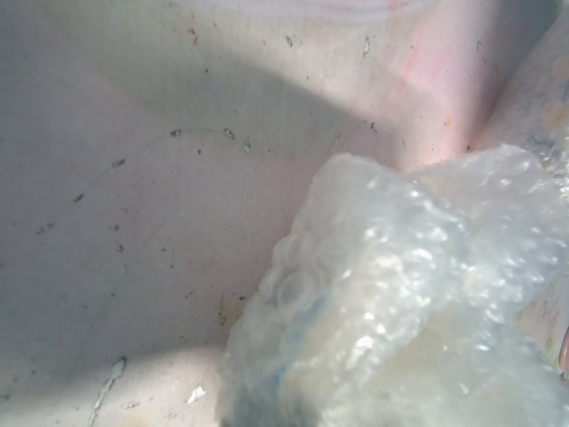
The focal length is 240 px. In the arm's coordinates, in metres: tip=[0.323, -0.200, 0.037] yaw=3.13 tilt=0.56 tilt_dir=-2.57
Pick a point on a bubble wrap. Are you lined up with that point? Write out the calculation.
Bubble wrap: pixel (540, 123)
Going straight down, the gripper lands at: (243, 328)
Error right in the image ~ 0.182 m
Error up in the image ~ 0.099 m
Image right, in the arm's axes = (cos(yaw), sin(yaw)) = (cos(3.13), sin(3.13)) = (-1.000, 0.012)
Image up, in the arm's axes = (-sin(yaw), cos(yaw)) = (-0.012, -1.000)
Move = error right * image right + error up * image up = 0.182 * (-1.000, 0.012) + 0.099 * (-0.012, -1.000) = (-0.183, -0.097) m
Goal = tip + move = (0.323, -0.200) + (-0.183, -0.097) = (0.140, -0.297) m
Length of the move = sqrt((-0.183)**2 + (-0.097)**2) = 0.207 m
Lined up (within 0.02 m)? 0.207 >= 0.02, so no
